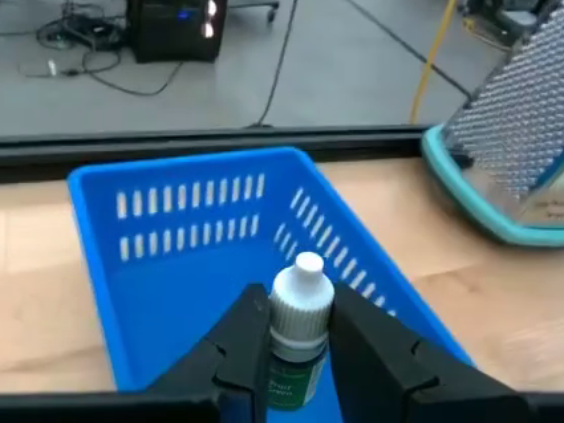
Checking the point at column 161, row 308 against the point at column 422, row 219, the one with less depth is the point at column 161, row 308.
The real-world distance between the point at column 161, row 308 and the point at column 422, row 219 is approximately 19.2 centimeters.
The scene depth at the point at column 299, row 345 is 9.7 centimeters.
Weighing the point at column 498, row 332 against the point at column 101, row 80 for camera distance, the nearer is the point at column 498, row 332.
Comparing how far the point at column 228, row 337 and the point at column 433, row 295 are from the camera, the farther is the point at column 433, row 295.
The straight-line distance between the point at column 299, row 345 and the point at column 228, row 337 is 2.7 centimeters.
